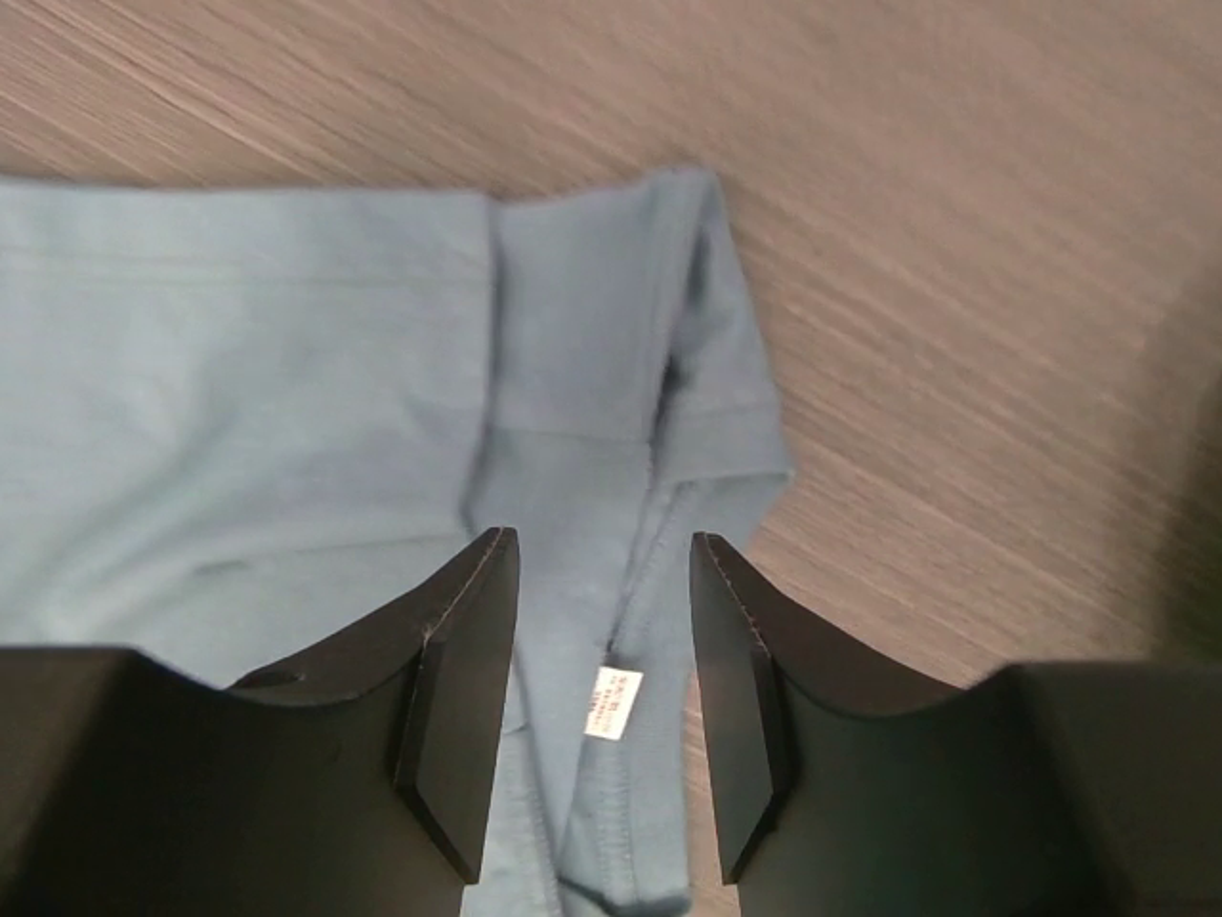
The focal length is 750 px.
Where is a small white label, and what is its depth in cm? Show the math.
Pixel: (611, 703)
Edge pixels: (602, 738), (621, 670)
Apparent size = √((621 − 602)² + (738 − 670)²) = 71 px
Physical size ≈ 2.4 cm
Distance = focal length × physical size ÷ apparent size = 750 × 2.4 ÷ 71 = 25.4 cm
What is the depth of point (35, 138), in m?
0.215
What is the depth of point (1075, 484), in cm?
24.5
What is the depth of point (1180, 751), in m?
0.032
